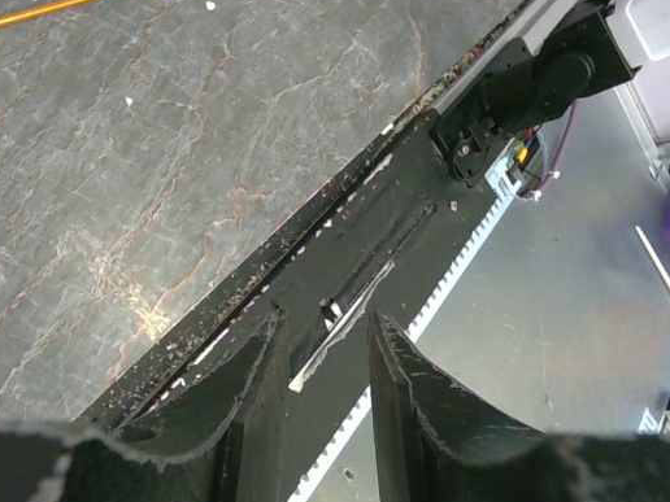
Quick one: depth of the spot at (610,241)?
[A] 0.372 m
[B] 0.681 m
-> [B]
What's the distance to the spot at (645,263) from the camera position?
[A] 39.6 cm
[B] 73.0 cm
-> [B]
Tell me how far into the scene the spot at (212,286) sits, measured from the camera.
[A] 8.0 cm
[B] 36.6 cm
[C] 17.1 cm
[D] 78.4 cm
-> [B]
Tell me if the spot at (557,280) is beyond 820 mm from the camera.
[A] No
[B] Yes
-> [A]
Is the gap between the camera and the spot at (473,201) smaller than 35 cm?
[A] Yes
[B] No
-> [B]
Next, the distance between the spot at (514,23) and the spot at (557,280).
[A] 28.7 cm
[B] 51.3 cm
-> [A]
